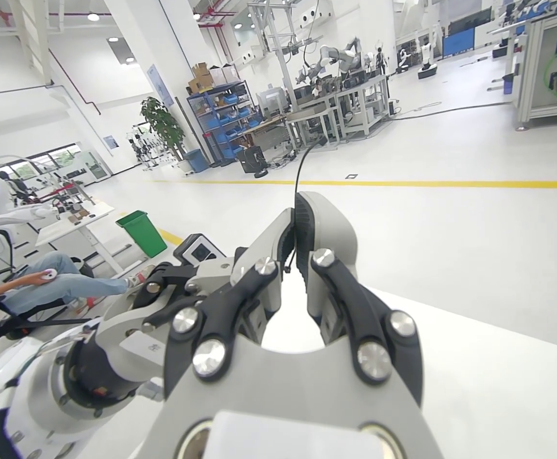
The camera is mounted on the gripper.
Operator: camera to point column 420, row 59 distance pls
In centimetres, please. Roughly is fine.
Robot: 486 centimetres
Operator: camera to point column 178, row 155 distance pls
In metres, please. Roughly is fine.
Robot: 4.99 metres
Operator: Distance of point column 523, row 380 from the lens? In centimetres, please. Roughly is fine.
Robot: 27 centimetres
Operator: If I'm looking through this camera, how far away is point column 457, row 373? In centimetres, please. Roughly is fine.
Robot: 30 centimetres
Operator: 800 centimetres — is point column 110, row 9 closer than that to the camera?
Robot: yep
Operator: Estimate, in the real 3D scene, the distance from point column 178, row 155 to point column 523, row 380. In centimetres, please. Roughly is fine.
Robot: 571 centimetres
